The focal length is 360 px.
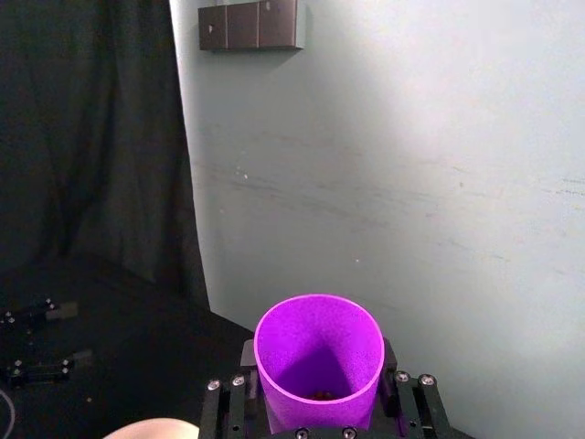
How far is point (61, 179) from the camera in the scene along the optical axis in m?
0.80

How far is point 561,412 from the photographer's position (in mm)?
659

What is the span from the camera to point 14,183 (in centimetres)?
73.9

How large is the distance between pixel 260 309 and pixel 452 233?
57.2cm

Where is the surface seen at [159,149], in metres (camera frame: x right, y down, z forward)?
(-0.331, -0.176, 0.897)

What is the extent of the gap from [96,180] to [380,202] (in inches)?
26.22

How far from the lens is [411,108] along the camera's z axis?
65.6 centimetres

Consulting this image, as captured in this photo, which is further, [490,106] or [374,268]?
[374,268]

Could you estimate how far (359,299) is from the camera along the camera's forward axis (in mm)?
828

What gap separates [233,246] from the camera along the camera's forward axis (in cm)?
100.2

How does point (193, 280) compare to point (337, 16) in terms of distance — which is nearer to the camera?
point (337, 16)

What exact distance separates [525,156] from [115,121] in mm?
854

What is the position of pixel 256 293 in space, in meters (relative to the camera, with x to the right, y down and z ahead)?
(-0.099, 0.204, 1.008)

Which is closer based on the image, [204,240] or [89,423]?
[89,423]

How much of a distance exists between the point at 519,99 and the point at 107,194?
886 millimetres

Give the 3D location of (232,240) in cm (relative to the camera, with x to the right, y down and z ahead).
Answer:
(-16.4, 5.8, 99.9)

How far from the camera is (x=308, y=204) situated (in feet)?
2.73

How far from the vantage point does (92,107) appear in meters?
0.81

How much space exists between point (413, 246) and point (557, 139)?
0.30 metres

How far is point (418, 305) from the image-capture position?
0.75 m

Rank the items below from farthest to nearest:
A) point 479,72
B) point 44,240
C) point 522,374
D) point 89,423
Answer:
point 44,240
point 522,374
point 479,72
point 89,423

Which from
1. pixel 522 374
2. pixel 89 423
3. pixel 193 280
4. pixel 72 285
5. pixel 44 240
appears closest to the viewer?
pixel 89 423

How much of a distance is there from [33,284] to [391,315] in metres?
0.75
